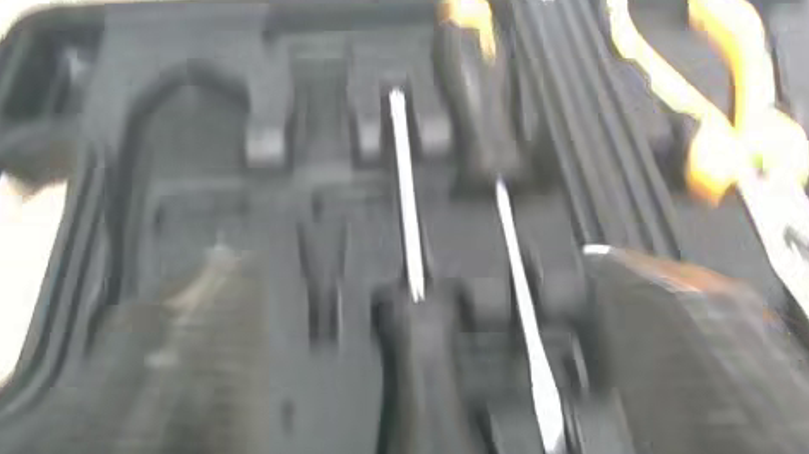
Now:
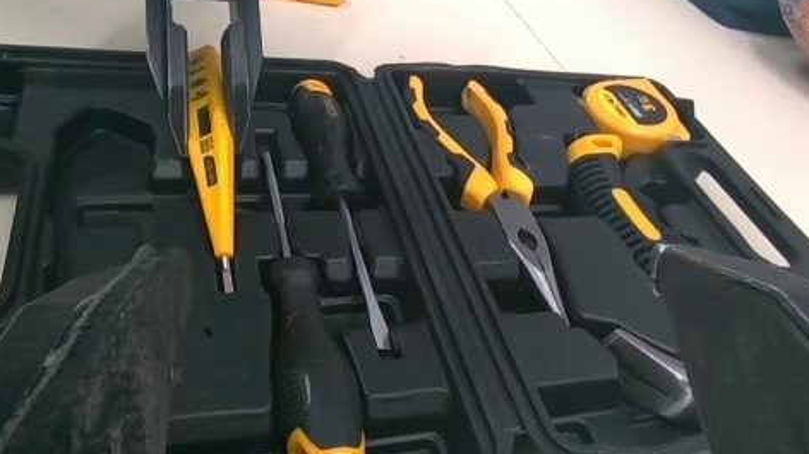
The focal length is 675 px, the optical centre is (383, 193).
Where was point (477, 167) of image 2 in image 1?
[711, 115]
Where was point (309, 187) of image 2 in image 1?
[453, 158]
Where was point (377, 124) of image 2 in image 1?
[555, 56]
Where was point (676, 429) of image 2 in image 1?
out of view
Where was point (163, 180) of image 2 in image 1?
[258, 158]
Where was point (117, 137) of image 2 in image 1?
[207, 99]
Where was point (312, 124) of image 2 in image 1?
[459, 64]
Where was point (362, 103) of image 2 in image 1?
[533, 24]
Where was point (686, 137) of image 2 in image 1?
out of view
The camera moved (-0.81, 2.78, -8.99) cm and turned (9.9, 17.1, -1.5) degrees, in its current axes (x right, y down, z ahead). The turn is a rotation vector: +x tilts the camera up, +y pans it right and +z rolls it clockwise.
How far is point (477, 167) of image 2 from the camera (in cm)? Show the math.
Same point in image 1: (711, 115)
Lens distortion: small
Without the rotation = (711, 115) rotated by (-9.9, -17.1, 1.5) degrees = (487, 240)
Parallax in y = 240 - 167 = 73 px
Pixels from centre = 240 - 193 = 47 px
Depth = (focal length * move down - pixels from centre * move ahead) / parallax = (675 * 2.78 - 47 * (-8.99)) / 73 = (1876.5 - (-422.53)) / 73 = 2299.03 / 73 = 31.5 cm
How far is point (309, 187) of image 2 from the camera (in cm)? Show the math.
Same point in image 1: (453, 158)
Lens distortion: small
Without the rotation = (453, 158) rotated by (-9.9, -17.1, 1.5) degrees = (248, 275)
Parallax in y = 275 - 187 = 88 px
Pixels from centre = 275 - 193 = 82 px
Depth = (focal length * move down - pixels from centre * move ahead) / parallax = (675 * 2.78 - 82 * (-8.99)) / 88 = (1876.5 - (-737.18)) / 88 = 2613.68 / 88 = 29.7 cm
